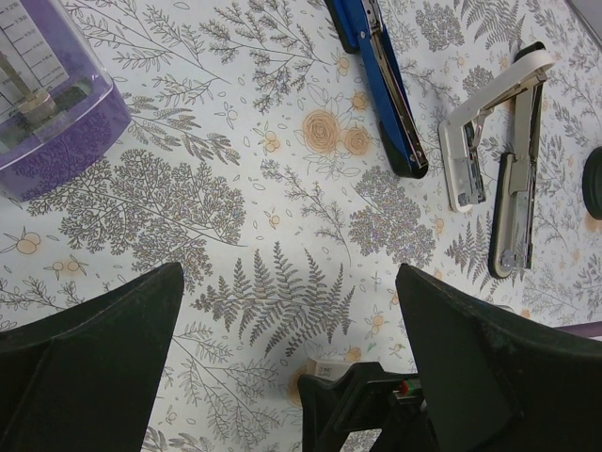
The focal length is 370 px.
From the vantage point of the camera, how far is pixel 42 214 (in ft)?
0.808

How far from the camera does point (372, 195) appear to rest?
37.1 cm

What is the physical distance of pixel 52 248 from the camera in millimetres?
250

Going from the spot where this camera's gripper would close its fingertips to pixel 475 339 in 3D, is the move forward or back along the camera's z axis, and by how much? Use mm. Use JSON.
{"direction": "back", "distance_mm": 62}

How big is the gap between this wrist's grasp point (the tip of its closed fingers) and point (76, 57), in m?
0.146

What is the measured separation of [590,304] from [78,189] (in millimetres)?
710

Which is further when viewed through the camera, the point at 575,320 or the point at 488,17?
the point at 575,320

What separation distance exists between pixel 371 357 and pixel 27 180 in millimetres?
329

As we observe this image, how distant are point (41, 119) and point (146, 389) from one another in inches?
5.73

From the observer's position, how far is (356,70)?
0.355 m

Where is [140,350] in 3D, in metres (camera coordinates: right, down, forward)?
(-0.046, 0.036, 0.110)

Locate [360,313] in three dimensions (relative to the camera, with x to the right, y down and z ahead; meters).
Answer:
(0.067, 0.084, 0.370)

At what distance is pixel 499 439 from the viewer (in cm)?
7.9

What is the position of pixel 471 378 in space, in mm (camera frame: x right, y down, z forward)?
(44, 36, 89)

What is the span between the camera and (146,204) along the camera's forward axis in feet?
0.904

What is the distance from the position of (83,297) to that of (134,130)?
12.5 cm

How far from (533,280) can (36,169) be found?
1.868 ft

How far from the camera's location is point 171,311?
138 millimetres

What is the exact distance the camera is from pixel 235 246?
0.308 metres

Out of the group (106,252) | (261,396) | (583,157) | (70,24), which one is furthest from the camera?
(583,157)

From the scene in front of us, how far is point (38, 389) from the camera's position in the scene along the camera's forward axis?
0.066 metres

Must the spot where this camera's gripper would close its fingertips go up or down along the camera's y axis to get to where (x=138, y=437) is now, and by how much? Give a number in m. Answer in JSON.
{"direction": "down", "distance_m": 0.044}

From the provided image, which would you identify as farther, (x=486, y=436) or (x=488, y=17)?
(x=488, y=17)

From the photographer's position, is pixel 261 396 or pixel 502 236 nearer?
pixel 261 396

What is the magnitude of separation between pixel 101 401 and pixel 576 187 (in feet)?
2.155

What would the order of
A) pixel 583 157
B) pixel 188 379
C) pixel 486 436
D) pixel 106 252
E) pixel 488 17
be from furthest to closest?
pixel 583 157 > pixel 488 17 > pixel 188 379 > pixel 106 252 > pixel 486 436

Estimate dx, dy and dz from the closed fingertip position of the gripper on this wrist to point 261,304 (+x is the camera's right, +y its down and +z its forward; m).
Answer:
(-0.027, 0.047, 0.171)
